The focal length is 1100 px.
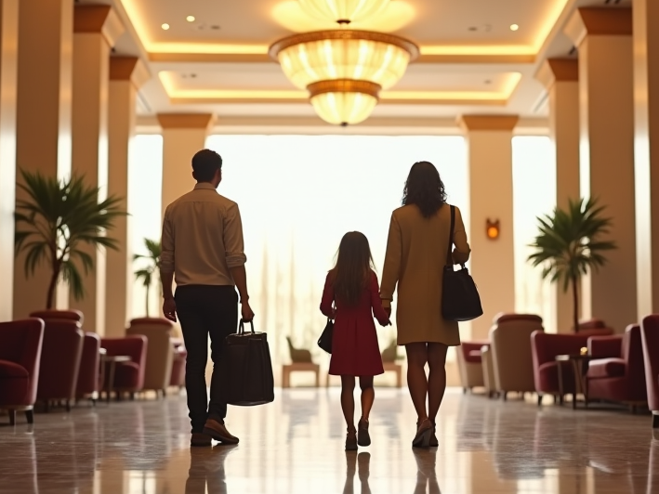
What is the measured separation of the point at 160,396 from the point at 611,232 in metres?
6.07

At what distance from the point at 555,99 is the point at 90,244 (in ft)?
22.4

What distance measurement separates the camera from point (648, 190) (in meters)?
11.0

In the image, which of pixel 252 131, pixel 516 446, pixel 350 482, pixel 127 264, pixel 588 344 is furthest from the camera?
pixel 252 131

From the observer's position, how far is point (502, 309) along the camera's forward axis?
18.9 meters

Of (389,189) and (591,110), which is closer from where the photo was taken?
(591,110)

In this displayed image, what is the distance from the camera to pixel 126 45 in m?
15.1

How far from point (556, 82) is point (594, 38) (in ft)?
6.90

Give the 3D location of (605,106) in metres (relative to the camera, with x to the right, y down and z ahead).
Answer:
(3.36, -1.71, 13.35)

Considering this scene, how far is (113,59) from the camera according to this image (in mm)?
15499

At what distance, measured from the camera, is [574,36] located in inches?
553

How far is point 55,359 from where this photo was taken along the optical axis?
9.24 meters

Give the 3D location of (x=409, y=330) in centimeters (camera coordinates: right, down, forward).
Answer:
(41, 43, 572)

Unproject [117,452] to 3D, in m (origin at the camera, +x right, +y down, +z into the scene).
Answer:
(-1.05, 1.02, 5.49)

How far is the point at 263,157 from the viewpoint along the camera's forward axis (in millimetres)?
20008

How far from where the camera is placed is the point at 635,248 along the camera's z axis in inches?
530

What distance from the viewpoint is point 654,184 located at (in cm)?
1093

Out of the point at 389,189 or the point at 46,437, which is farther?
the point at 389,189

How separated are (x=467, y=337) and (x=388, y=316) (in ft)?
46.0

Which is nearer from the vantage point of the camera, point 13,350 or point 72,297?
point 13,350

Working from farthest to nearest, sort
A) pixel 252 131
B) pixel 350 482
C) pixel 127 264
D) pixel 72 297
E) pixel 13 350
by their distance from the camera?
pixel 252 131 > pixel 127 264 > pixel 72 297 > pixel 13 350 > pixel 350 482

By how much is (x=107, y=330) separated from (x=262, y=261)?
15.7ft

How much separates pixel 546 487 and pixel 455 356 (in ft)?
49.8
